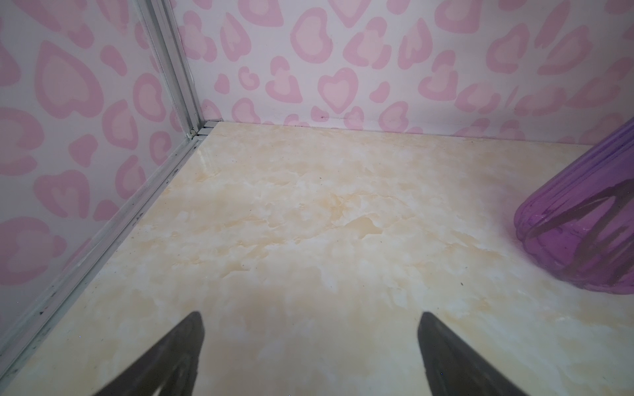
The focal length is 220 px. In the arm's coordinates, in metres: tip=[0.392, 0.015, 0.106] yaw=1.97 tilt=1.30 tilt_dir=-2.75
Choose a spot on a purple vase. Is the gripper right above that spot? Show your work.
Purple vase: at (566, 237)
Going straight down, the gripper lands at: (304, 381)
Gap right in the image ≈ 0.236 m
Gap up in the image ≈ 0.087 m
Image right, in the arm's axes = (cos(yaw), sin(yaw)) = (cos(1.97), sin(1.97)) = (-0.389, 0.921)
Image up, in the arm's axes = (-sin(yaw), cos(yaw)) = (-0.921, -0.389)
Move = gap right * image right + gap up * image up = 0.236 * (-0.389, 0.921) + 0.087 * (-0.921, -0.389) = (-0.172, 0.184) m
Target = tip + move = (0.392, 0.015) + (-0.172, 0.184) = (0.220, 0.199) m
Length of the move = sqrt((-0.172)^2 + 0.184^2) = 0.252 m
Lined up (within 0.02 m)? 0.252 >= 0.02, so no
